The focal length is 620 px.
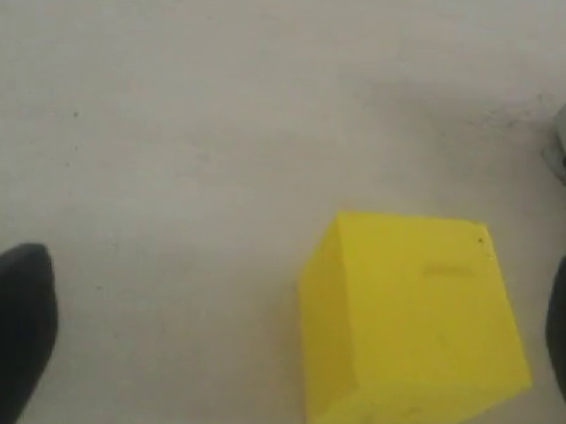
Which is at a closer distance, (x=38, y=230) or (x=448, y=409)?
(x=448, y=409)

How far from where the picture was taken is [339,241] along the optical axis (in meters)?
0.217

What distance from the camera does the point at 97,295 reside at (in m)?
0.253

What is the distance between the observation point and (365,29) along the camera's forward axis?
37.7cm

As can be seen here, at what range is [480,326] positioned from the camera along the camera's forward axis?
208 mm

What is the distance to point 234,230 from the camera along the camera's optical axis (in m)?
0.281

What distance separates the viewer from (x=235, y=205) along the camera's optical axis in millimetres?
288

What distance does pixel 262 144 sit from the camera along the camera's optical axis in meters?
0.311

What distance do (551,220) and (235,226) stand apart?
6.67 inches

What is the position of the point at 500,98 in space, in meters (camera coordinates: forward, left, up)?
(0.369, -0.133, 0.069)

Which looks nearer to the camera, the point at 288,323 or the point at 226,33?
the point at 288,323

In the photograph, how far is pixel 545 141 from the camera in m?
0.357

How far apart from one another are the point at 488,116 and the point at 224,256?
186mm

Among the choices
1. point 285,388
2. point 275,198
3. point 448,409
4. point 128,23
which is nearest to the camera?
point 448,409

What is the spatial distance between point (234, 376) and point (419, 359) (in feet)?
0.262

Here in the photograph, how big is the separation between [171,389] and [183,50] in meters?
0.181

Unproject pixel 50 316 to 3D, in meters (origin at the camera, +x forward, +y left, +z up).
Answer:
(0.117, 0.042, -0.019)

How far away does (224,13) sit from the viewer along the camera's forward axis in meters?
0.358

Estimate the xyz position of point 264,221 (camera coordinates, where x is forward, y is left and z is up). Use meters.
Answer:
(0.286, 0.009, -0.004)

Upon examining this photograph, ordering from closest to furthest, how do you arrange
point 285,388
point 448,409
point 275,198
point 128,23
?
point 448,409 < point 285,388 < point 275,198 < point 128,23

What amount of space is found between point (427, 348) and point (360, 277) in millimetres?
30

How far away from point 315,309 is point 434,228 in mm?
56

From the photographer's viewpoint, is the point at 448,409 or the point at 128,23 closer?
the point at 448,409
